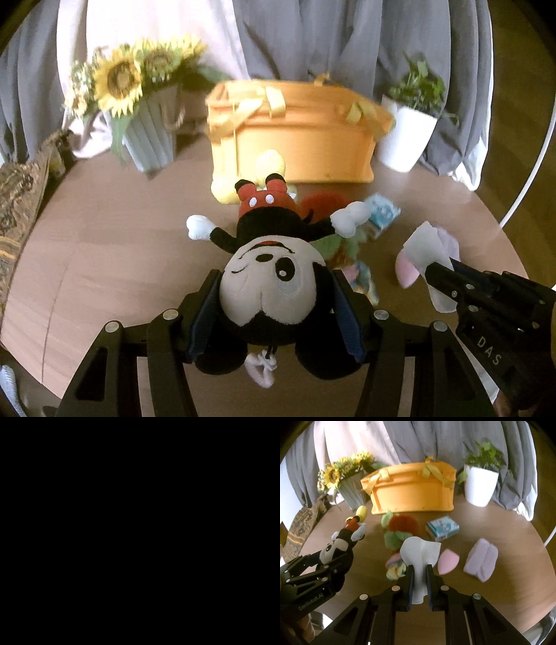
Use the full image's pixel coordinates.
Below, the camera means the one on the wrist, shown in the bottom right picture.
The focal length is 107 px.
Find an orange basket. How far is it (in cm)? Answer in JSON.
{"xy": [411, 493], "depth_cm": 30.2}
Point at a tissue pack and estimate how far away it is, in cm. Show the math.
Location: (443, 527)
Edges: (428, 533), (456, 523)
Size in pixels = sqrt((456 - 428)**2 + (533 - 523)**2) = 30 px
Physical size ~ 7.6 cm
Depth = focal length * physical size / size in pixels = 107 * 7.6 / 30 = 27.1 cm
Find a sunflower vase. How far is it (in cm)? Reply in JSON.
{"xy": [349, 486], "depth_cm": 32.8}
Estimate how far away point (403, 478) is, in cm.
25.6
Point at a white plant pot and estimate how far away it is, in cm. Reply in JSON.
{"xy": [480, 486], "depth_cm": 29.4}
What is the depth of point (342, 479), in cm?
27.5
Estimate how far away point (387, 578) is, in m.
0.203
